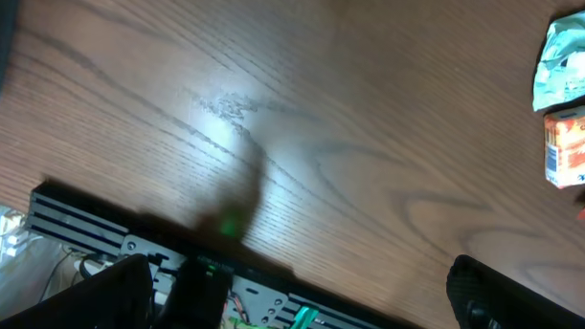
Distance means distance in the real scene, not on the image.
Prompt: How much distance lies between pixel (528, 208) and pixel (169, 68), point to point?
Response: 40.1 centimeters

Prompt: Is the gap between the camera and pixel (528, 208) smaller than 20 centimeters?
Response: no

Prompt: Distance of pixel (371, 274) from the lens?
Response: 39.0 centimeters

Prompt: For the log: distance between pixel (236, 278) and pixel (380, 216)?
Response: 18.2 centimeters

Prompt: Can you tell how far pixel (473, 308) is from the camera?
Response: 8.2 centimeters

Prompt: In this picture, how far from the camera is pixel (236, 278)?
Response: 36.3 centimeters

Prompt: Identify whichever of pixel (380, 216) and pixel (169, 68) lies farther from the camera.
Response: pixel (380, 216)

